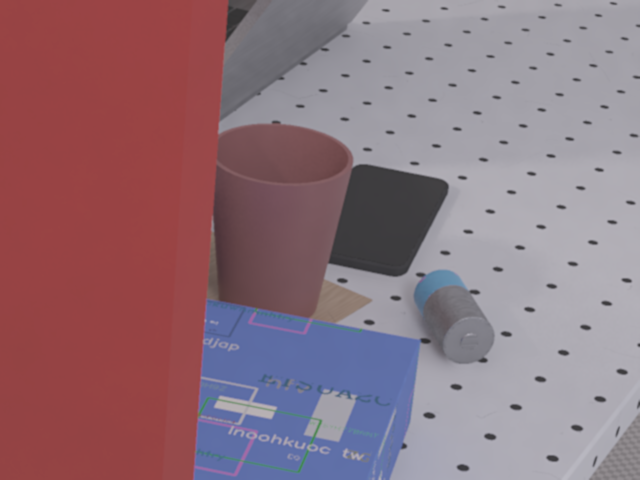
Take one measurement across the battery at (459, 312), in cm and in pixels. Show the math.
Real span ≈ 3.2 cm
Edge pixels: (432, 330), (475, 302)
Apparent span = √((475 − 432)² + (330 − 302)²) = 51 px
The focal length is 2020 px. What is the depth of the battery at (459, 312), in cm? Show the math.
Distance from the camera = focal length × real span / apparent span = 2020 × 3.2 / 51 = 126.7 cm
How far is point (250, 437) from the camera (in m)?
1.03
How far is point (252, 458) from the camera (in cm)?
101.0
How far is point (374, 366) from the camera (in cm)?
110.0
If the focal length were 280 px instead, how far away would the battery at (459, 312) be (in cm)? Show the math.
Distance from the camera = focal length × real span / apparent span = 280 × 3.2 / 51 = 17.6 cm
